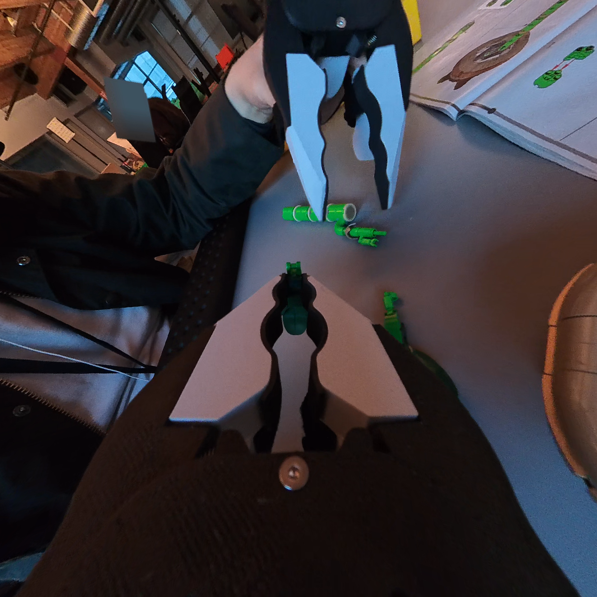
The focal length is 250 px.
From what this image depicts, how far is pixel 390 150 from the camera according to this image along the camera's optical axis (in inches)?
7.03

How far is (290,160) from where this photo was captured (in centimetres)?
41.6

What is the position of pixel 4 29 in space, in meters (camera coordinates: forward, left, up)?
(3.974, 4.669, 4.275)

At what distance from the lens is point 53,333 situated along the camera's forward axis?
295 mm

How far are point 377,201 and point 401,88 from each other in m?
0.08

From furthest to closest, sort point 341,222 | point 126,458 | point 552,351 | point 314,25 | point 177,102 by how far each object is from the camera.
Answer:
point 177,102 > point 341,222 > point 314,25 > point 552,351 > point 126,458

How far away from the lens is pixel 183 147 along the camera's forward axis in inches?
13.44

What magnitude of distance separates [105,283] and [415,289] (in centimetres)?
38.8

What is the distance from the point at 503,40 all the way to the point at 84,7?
23.703 ft

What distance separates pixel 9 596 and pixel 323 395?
0.44 metres

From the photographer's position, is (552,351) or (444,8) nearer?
(552,351)

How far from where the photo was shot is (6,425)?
236 mm

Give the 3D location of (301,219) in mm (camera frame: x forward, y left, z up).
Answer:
(283, -4, 89)

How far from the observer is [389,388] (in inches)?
2.81

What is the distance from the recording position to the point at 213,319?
0.897 feet

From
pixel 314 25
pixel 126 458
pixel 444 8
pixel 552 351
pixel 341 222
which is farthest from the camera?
pixel 444 8

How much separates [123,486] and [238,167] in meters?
0.34

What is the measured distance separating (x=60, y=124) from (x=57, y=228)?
5985mm

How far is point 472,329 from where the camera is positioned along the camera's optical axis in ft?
0.44

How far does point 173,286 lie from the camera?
0.40 m

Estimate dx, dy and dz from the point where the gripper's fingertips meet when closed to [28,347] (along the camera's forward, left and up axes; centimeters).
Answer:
(11.5, 28.8, -6.6)

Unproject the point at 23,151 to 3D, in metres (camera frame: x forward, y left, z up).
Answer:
(4.437, 4.872, 2.608)

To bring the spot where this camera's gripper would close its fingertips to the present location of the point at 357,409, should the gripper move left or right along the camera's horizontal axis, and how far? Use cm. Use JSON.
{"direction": "right", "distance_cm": 1.7}

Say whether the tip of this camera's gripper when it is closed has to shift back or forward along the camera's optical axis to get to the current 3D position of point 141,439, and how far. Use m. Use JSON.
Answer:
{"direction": "back", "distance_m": 0.093}

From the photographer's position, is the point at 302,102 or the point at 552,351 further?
the point at 302,102

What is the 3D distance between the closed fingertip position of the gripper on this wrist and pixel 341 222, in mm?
108
